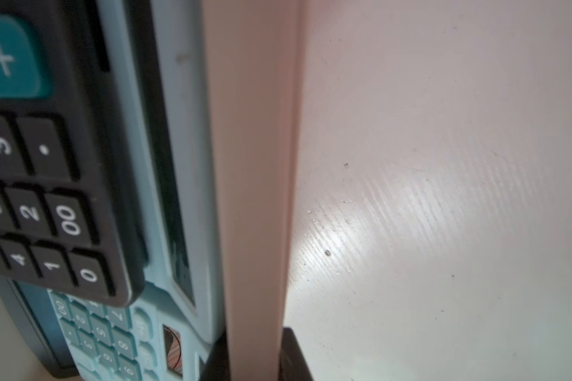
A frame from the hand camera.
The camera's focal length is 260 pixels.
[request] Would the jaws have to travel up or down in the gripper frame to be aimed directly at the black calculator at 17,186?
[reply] up
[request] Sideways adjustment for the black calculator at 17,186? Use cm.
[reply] left 7.9cm
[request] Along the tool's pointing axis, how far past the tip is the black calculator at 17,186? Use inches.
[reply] roughly 0.5in
